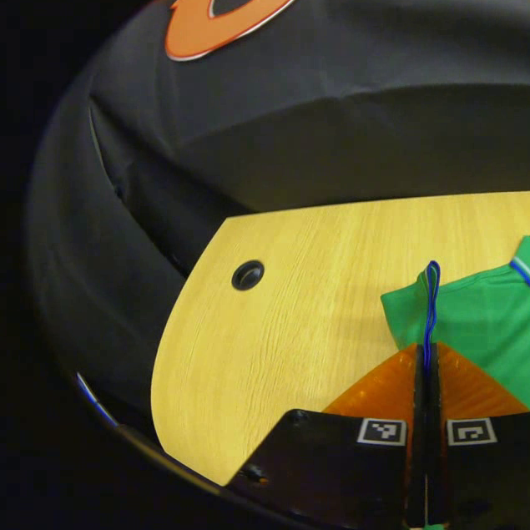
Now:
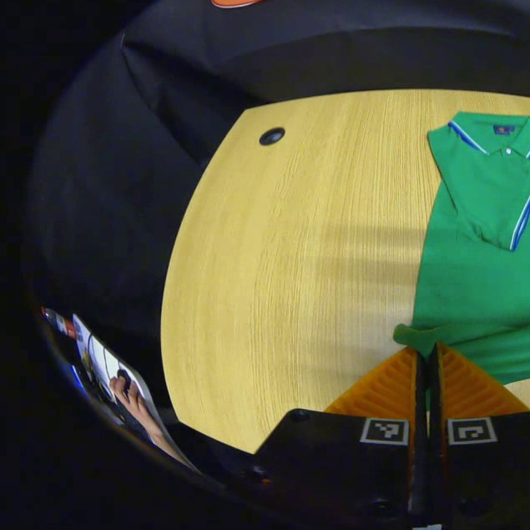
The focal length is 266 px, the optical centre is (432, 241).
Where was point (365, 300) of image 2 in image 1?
hidden
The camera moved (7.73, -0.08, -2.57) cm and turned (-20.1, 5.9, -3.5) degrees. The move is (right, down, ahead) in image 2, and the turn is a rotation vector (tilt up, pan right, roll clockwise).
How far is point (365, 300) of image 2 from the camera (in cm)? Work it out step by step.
In image 1: hidden, so can't triangulate
Estimated depth ≈ 24.5 cm
